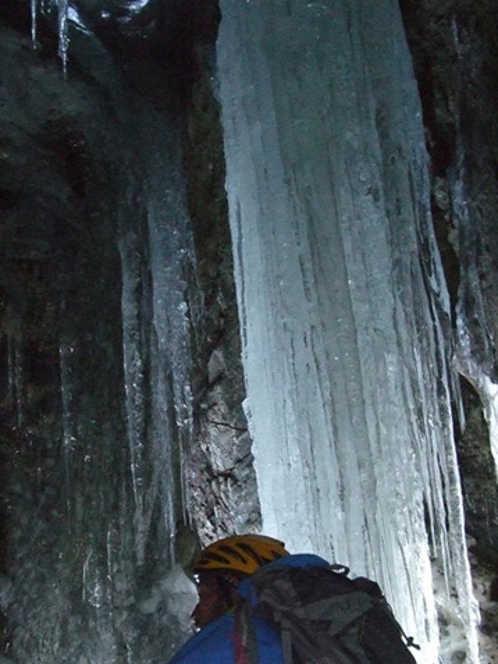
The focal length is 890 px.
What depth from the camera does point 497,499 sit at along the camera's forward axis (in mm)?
5507

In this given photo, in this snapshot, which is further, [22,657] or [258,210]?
[258,210]

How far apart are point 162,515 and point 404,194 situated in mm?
2245

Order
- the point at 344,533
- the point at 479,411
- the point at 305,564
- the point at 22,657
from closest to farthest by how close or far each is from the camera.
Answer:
the point at 305,564
the point at 22,657
the point at 344,533
the point at 479,411

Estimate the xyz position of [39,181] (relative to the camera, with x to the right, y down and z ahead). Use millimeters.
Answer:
(-1194, -855, 5091)

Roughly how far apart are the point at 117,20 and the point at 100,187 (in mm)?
1901

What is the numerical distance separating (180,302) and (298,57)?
164cm

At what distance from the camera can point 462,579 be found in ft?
15.8

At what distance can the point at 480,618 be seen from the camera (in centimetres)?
568

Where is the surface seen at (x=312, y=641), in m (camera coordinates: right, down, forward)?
(0.16, 0.77, 2.19)

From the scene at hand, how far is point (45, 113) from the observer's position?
555cm

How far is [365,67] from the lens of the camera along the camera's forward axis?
496 centimetres

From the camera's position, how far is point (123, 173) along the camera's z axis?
18.7 ft

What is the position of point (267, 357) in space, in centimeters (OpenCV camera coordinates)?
(10, 14, 484)

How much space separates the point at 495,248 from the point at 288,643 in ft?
10.3

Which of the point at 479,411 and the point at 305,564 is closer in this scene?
the point at 305,564

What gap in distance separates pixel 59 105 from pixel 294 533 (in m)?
3.05

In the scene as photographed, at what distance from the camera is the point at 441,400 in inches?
190

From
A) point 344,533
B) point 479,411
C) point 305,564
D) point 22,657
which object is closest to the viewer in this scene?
point 305,564

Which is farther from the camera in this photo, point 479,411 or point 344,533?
point 479,411

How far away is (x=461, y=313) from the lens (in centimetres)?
511

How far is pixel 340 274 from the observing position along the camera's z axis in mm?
4717

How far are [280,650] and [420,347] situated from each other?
2726mm
